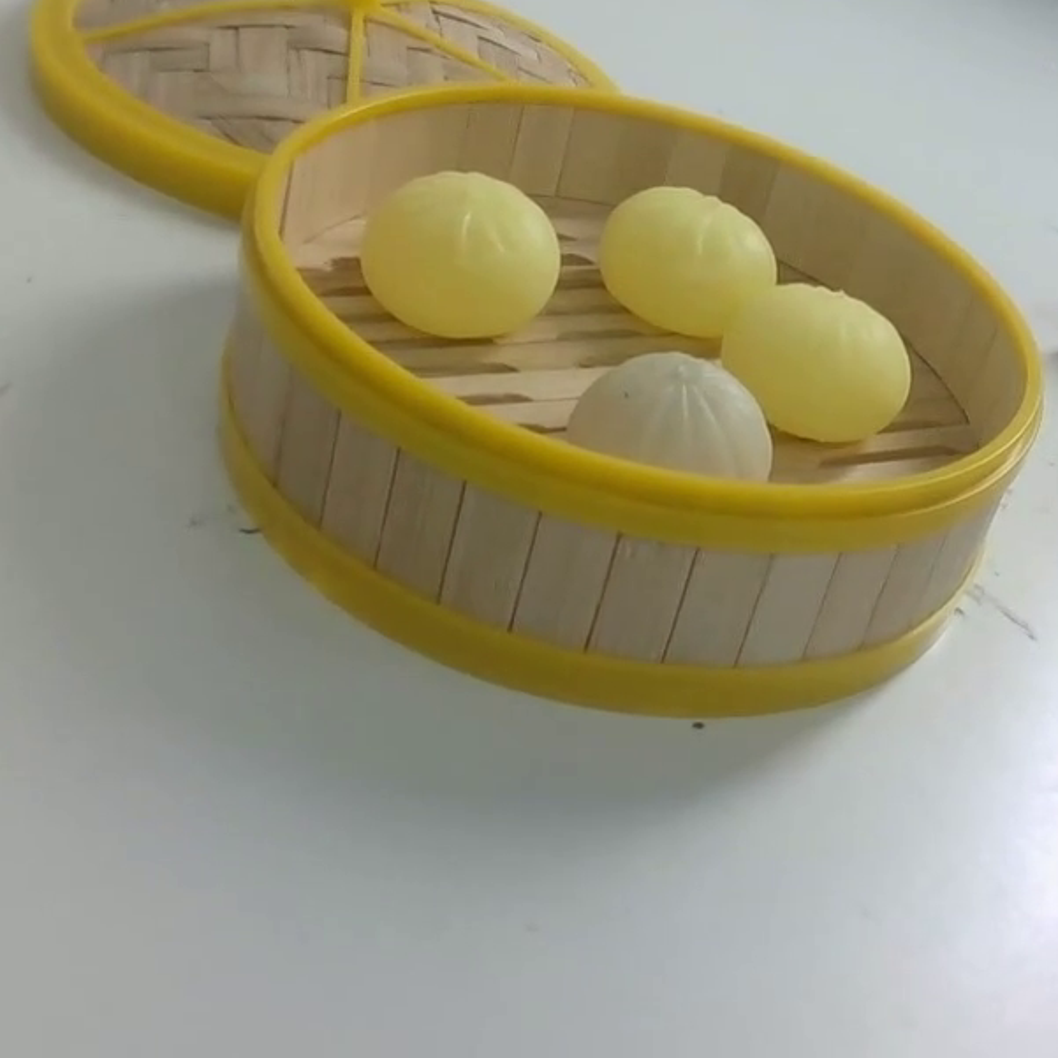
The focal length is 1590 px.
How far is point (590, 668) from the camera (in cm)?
37.7
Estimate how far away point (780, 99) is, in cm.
75.3
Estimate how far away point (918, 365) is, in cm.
50.8
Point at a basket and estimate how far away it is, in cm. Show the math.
Position in the image: (620, 585)
Edge pixels: (239, 296), (993, 512)
Apparent size = √((993 − 239)² + (512 − 296)²) = 784 px
Real size ≈ 19.6 cm
Depth = focal length × real size / apparent size = 1590 × 19.6 / 784 = 39.8 cm
